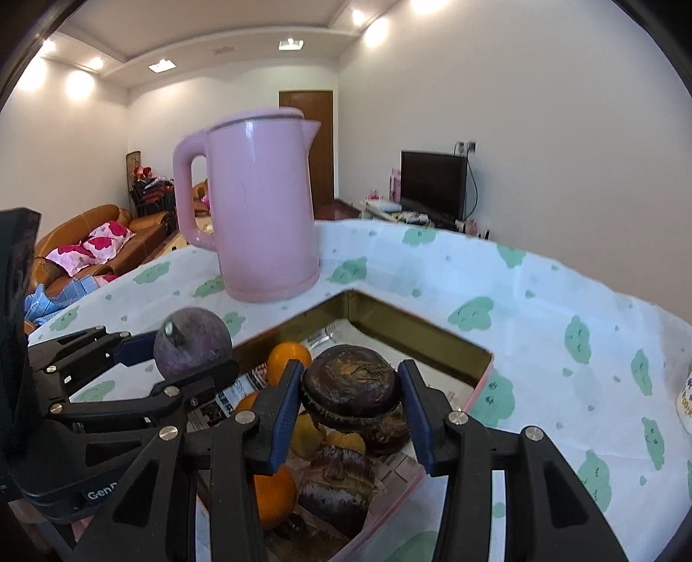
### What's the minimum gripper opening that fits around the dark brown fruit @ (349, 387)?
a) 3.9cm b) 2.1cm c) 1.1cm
a

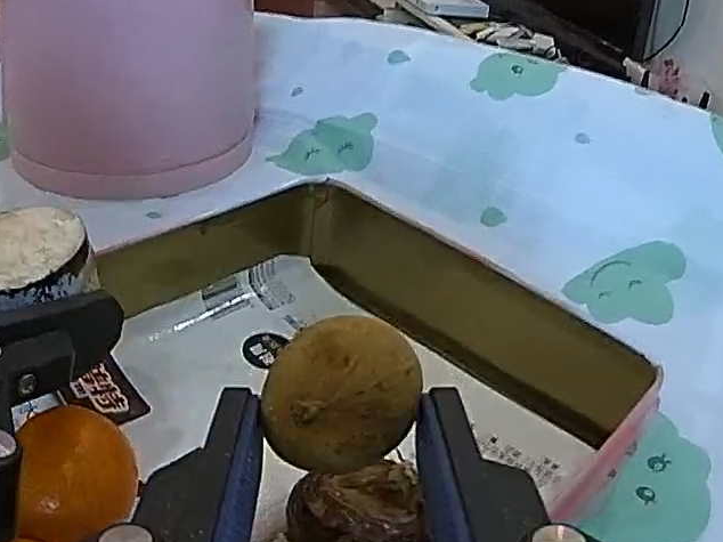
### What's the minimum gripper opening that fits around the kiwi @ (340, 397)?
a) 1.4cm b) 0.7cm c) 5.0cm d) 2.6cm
d

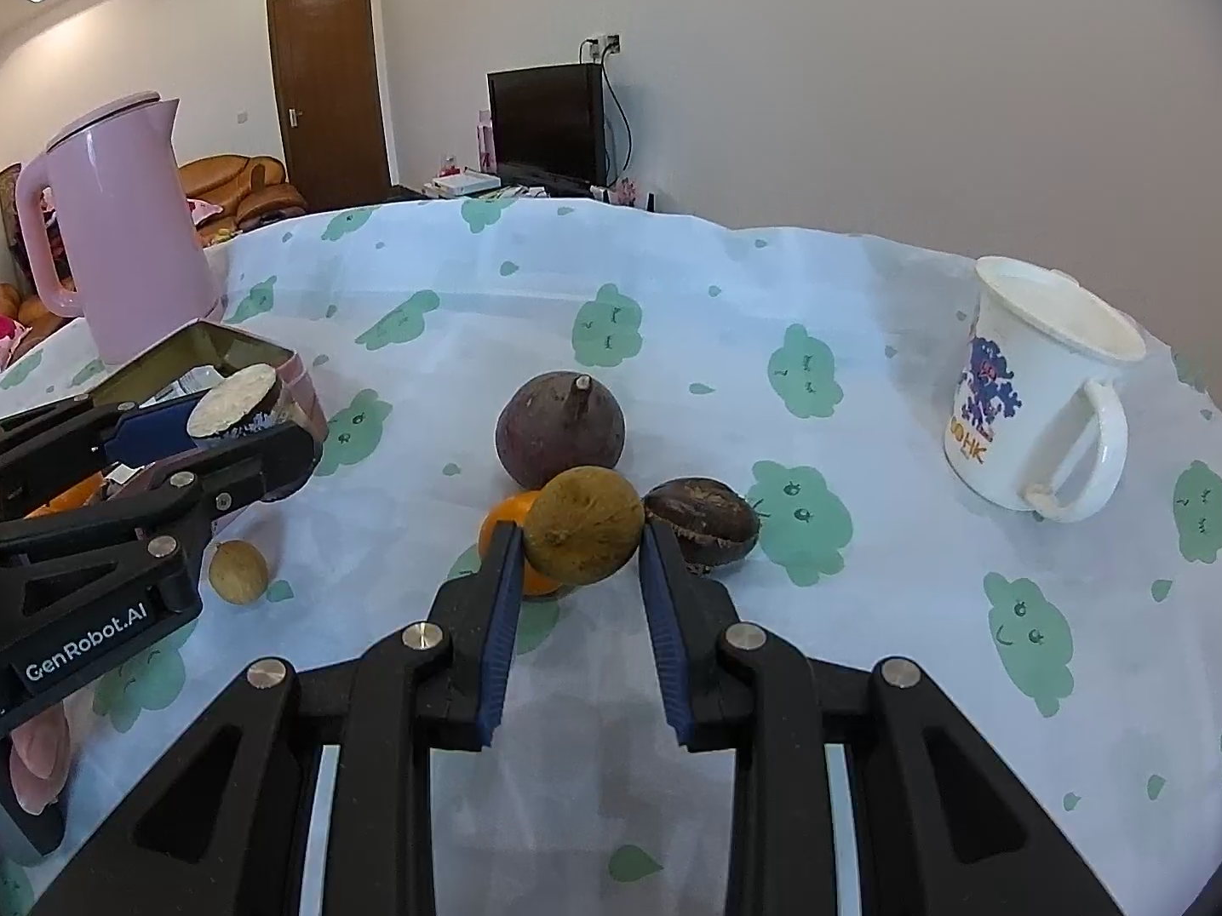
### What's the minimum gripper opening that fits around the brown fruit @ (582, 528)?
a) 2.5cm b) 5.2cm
a

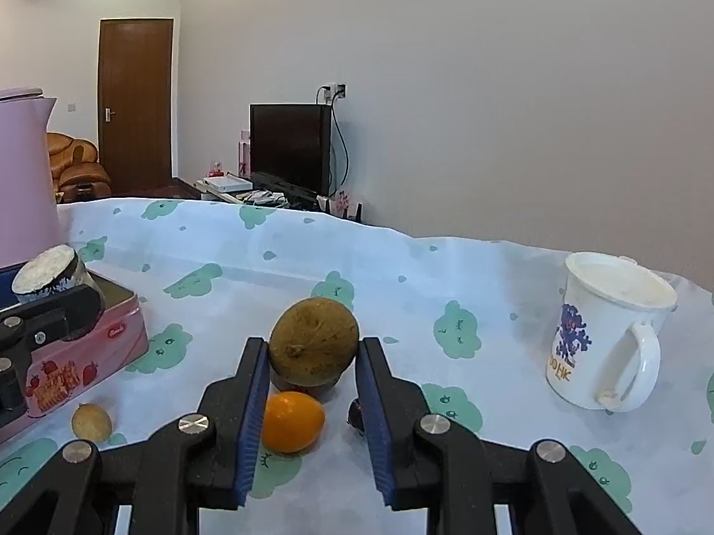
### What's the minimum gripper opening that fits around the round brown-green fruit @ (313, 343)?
2.5cm

